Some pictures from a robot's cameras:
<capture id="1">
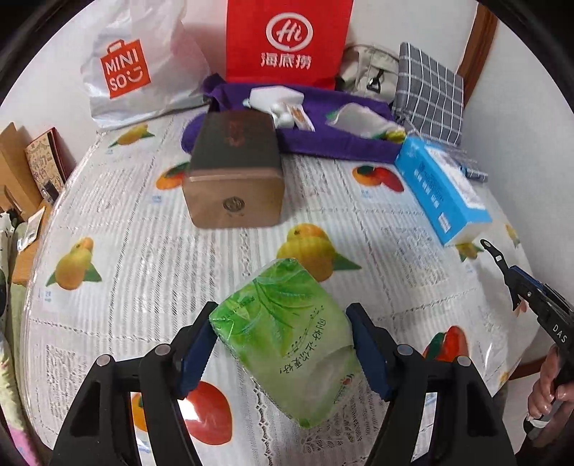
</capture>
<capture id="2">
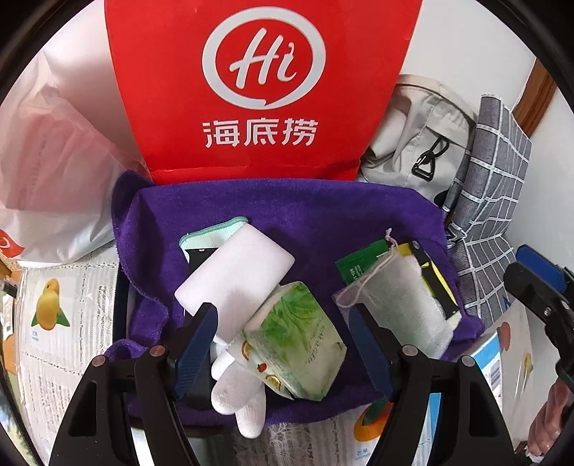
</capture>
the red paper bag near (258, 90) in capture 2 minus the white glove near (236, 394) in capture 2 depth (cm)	2.0
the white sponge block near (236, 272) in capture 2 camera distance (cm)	14.4
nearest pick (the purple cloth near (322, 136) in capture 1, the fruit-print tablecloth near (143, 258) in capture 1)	fruit-print tablecloth
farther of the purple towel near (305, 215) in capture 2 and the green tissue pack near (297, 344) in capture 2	purple towel
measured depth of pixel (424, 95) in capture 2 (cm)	15.3
